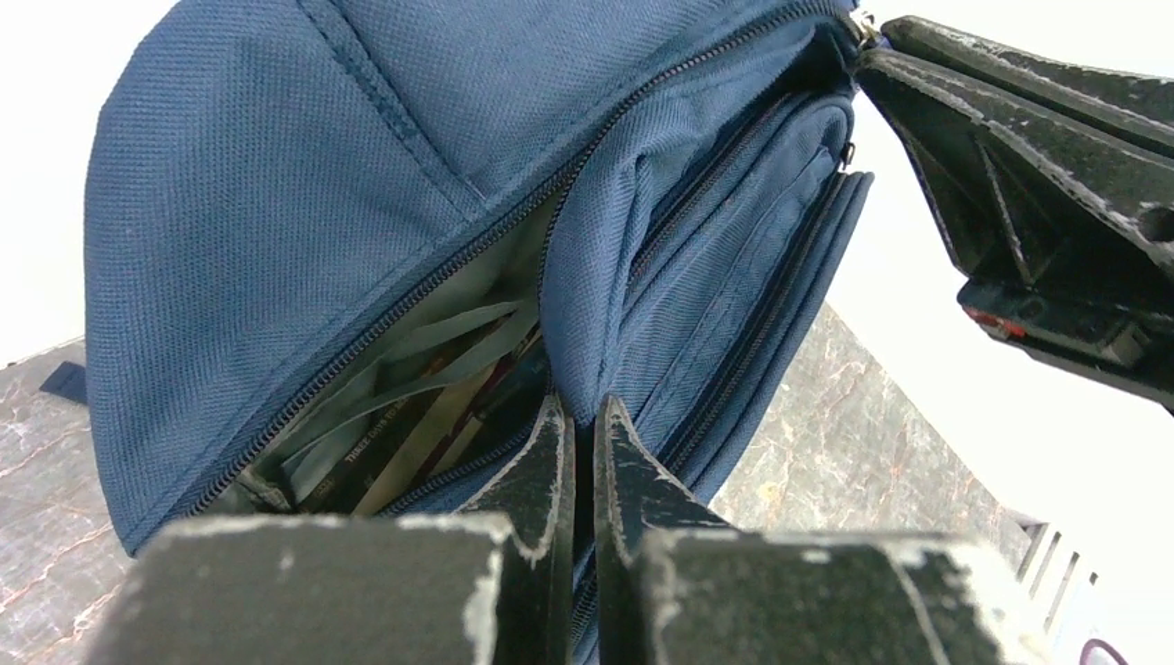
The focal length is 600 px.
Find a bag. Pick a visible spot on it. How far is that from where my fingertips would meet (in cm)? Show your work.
Where the fingertips would meet: at (588, 409), depth ≈ 14.9 cm
Bag: at (450, 208), depth ≈ 13.0 cm
Forward = object depth − fingertip depth = 13.0 − 14.9 = -1.9 cm
Right of the fingertips ≈ -3.0 cm
Down from the fingertips ≈ -4.6 cm
Distance = √(forward² + right² + down²) = √((-1.9)² + (-3.0)² + (-4.6)²) = 5.8 cm
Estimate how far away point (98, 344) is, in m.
0.126
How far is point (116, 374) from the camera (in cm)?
12.8
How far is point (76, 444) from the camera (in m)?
0.409
